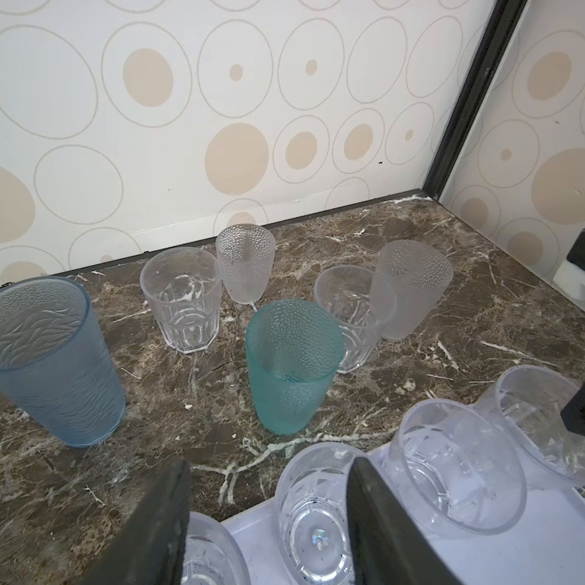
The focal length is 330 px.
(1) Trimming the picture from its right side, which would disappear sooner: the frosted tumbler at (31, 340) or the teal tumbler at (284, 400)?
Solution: the teal tumbler
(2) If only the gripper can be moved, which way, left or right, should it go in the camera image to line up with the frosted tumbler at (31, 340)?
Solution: left
